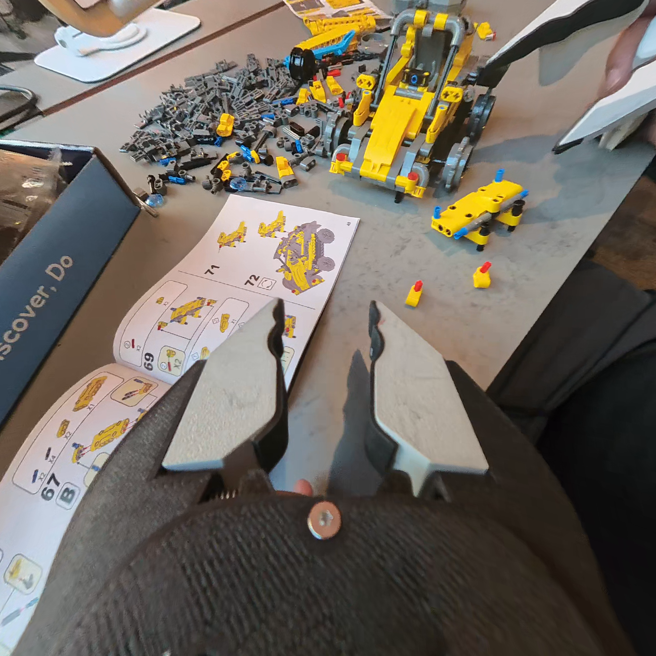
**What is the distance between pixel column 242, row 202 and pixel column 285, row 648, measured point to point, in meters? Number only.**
0.283

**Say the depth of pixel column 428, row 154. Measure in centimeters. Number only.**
22.4

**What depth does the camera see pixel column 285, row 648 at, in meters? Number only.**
0.037

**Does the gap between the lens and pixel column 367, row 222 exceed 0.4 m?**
Nope.

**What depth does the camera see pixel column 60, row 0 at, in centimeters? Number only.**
27.9

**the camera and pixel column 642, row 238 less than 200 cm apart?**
Yep.

